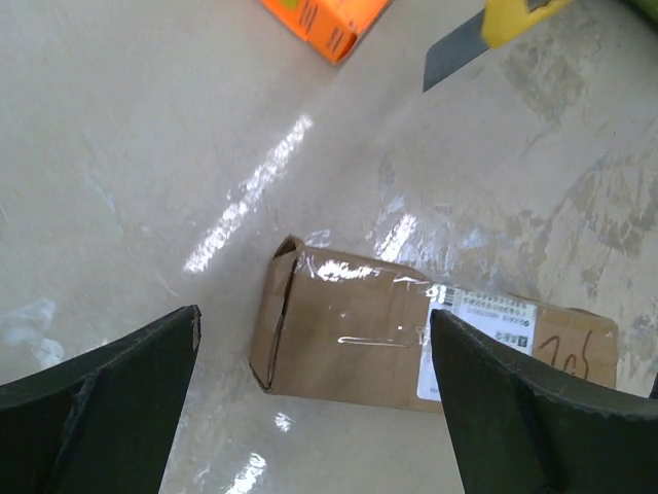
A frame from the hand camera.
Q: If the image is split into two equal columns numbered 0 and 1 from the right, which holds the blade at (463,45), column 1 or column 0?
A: column 0
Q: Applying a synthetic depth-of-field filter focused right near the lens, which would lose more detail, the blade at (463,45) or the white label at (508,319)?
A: the white label
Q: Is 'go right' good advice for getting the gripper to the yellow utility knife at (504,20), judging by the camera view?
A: yes
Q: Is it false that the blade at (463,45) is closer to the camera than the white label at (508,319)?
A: no
